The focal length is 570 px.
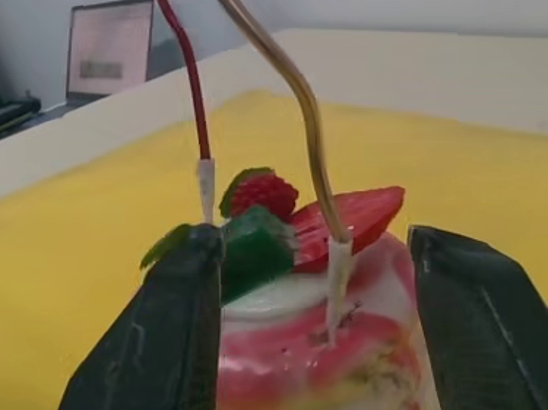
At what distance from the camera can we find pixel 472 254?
8.2 centimetres

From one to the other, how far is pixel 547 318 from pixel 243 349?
0.264ft

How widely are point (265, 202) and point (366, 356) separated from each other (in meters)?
0.046

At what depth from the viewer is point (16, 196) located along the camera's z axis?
43.9 centimetres

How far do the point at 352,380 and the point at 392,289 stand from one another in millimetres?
24

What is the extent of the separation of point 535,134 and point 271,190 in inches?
11.07

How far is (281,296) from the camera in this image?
0.137 meters

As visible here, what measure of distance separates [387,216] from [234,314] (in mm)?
46

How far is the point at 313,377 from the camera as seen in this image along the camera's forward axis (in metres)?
0.130

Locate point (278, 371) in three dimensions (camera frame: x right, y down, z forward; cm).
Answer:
(0.1, 3.8, 13.1)

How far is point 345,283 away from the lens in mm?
138

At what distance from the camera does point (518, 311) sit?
0.070 metres

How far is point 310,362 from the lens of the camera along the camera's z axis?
0.130 meters

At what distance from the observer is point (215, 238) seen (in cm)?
9.5

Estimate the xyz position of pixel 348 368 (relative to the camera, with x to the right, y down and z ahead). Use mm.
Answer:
(17, 37, 131)

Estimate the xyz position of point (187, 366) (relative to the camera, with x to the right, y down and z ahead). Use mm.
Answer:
(-10, 18, 65)

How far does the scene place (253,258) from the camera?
13.8 centimetres
